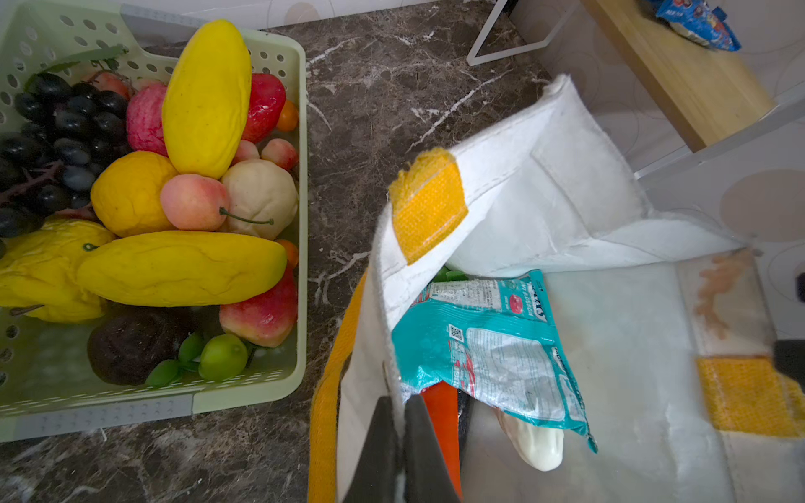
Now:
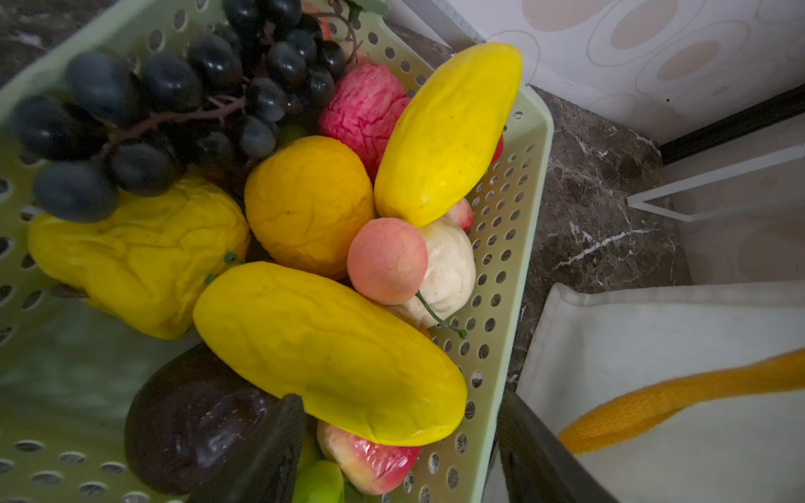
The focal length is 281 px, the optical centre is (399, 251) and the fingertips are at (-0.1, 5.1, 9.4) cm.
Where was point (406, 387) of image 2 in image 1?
[209, 258]
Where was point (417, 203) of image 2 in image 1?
[193, 159]
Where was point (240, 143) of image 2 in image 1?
[66, 184]
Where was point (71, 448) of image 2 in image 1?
[76, 394]
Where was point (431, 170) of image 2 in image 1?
[187, 134]
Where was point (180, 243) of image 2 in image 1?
[59, 254]
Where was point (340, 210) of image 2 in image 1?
[147, 190]
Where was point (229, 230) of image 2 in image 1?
[92, 237]
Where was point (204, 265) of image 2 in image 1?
[82, 260]
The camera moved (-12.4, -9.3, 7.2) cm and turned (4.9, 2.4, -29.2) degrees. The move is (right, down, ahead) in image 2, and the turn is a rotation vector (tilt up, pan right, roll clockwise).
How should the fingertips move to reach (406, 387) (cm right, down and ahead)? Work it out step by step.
Match in image 1: (209, 258)
Lens distortion: small
Without the rotation = (209, 258) rotated by (-4.9, -2.4, 29.2) degrees = (209, 183)
Shift in y = 183 - 387 = -204 px
Pixels from centre = 183 - 251 = -68 px
Depth = (focal length * move down - pixels from centre * move ahead) / shift = (281 * (-9.3) - (-68) * 7.2) / (-204) = (-2613.3 - (-489.6)) / (-204) = -2123.7 / (-204) = 10.4 cm
Right of the camera ~ 0.3 cm
Down from the camera ~ 4.7 cm
From the fingertips = (right, down, depth) - fingertips = (0.3, 4.7, 10.4) - (-0.1, 5.1, 9.4) = (0.4, -0.4, 1.0) cm
Is that point where the fingertips would close? maybe
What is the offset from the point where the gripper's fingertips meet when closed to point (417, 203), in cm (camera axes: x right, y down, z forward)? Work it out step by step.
Match in image 1: (193, 159)
Lens distortion: small
Without the rotation = (193, 159) rotated by (-4.9, -2.4, 29.2) degrees = (249, 92)
Shift in x = 249 - 417 = -168 px
Pixels from centre = 249 - 399 = -150 px
Depth = (focal length * move right - pixels from centre * move ahead) / shift = (281 * (-12.4) - (-150) * 7.2) / (-168) = (-3484.4 - (-1080)) / (-168) = -2404.4 / (-168) = 14.3 cm
Right of the camera ~ 0.9 cm
Down from the camera ~ -2.2 cm
From the fingertips = (right, down, depth) - fingertips = (0.9, -2.2, 14.3) - (-0.1, 5.1, 9.4) = (1.0, -7.3, 4.9) cm
Is that point where the fingertips would close? no
